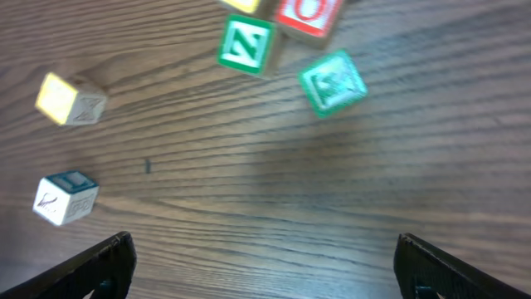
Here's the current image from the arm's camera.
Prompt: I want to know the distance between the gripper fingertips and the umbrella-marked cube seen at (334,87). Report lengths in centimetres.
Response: about 9.1 cm

